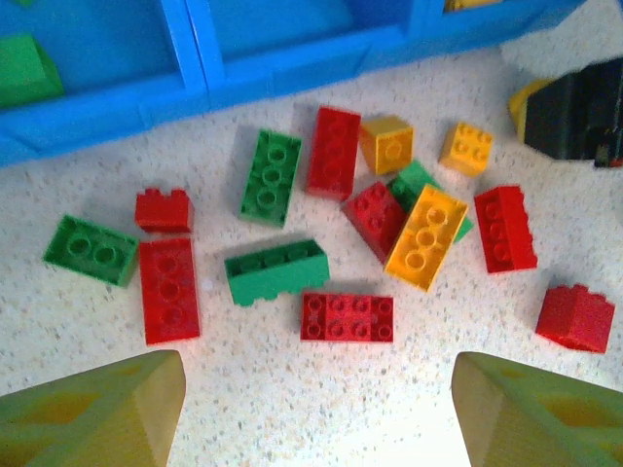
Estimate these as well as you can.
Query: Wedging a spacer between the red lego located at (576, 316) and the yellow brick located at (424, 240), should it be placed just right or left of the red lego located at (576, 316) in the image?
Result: Left
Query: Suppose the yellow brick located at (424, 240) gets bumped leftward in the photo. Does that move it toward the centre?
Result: Yes
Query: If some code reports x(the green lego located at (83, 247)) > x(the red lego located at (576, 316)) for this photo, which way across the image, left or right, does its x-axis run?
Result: Left
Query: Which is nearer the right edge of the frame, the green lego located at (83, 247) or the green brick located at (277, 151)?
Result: The green brick
